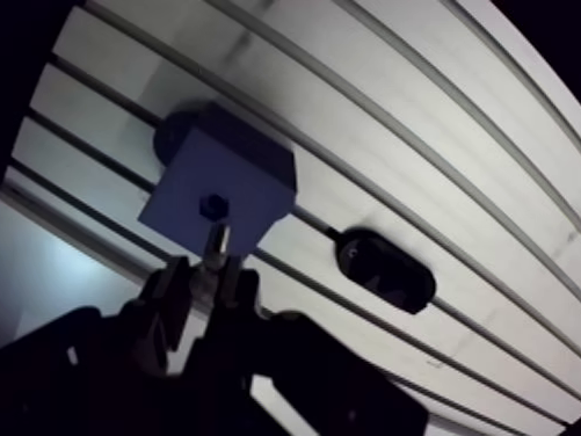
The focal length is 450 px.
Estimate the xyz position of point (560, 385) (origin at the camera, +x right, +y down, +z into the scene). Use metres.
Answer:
(0.365, 0.223, 0.487)

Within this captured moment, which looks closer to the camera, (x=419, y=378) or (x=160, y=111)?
(x=160, y=111)

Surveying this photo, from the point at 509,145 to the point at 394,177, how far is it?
10.6 cm

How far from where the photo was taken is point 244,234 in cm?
28.2

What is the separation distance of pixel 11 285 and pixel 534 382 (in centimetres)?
60.5

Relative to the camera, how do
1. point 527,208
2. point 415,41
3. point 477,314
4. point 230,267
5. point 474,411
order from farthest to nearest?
point 474,411
point 477,314
point 527,208
point 415,41
point 230,267

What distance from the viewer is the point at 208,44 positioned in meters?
0.29

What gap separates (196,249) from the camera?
285 millimetres

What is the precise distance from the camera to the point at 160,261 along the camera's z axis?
37.4cm

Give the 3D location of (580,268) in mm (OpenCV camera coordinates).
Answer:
(302, 50, 389)

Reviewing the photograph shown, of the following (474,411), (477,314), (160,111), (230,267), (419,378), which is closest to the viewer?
(230,267)

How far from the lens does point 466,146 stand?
329 millimetres

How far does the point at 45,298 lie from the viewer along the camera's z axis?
0.38 m

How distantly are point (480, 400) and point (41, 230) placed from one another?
0.52 metres

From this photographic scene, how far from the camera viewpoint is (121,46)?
0.946ft

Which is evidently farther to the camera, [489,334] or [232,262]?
[489,334]

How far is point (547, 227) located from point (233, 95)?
0.30m

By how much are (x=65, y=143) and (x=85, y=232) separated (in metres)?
0.08

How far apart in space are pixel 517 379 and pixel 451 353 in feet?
0.40

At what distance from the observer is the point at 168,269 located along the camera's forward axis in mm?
159

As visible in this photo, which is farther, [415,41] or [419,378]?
[419,378]

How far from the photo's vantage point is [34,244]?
0.35 m

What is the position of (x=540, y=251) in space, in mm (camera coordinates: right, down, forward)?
(246, 31, 386)
